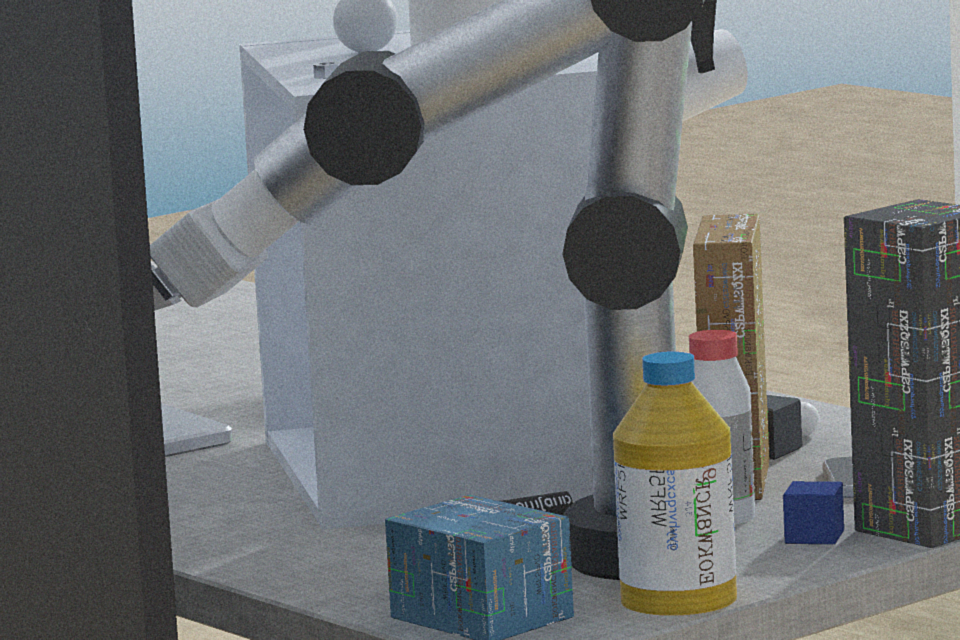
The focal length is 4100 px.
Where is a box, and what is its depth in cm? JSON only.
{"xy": [479, 568], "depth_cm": 232.8}
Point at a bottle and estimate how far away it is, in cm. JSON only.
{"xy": [674, 496], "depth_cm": 235.5}
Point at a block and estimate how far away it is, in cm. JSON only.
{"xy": [813, 512], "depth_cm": 249.8}
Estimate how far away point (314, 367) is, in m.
2.58
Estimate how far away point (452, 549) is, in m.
2.34
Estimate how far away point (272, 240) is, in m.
2.46
